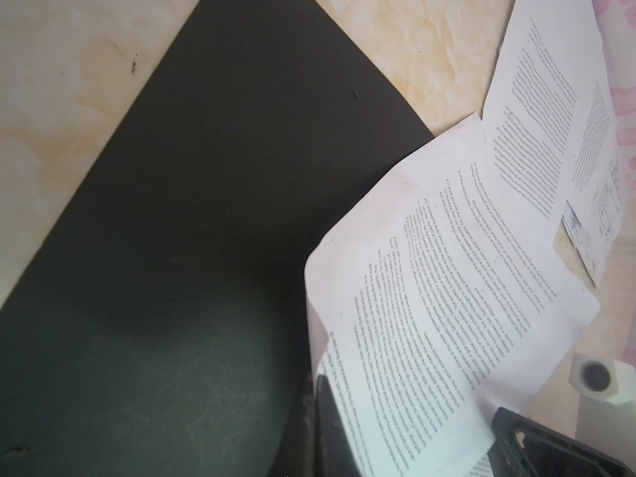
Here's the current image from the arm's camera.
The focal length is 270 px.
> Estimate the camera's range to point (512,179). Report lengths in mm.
~298 mm
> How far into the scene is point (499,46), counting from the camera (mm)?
~272 mm
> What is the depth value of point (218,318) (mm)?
~149 mm
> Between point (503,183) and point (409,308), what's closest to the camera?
Point (409,308)
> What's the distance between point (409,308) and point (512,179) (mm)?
~203 mm
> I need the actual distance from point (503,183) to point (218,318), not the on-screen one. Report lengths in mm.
~305 mm
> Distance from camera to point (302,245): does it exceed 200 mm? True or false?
False
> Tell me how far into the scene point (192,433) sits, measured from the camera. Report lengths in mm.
~146 mm
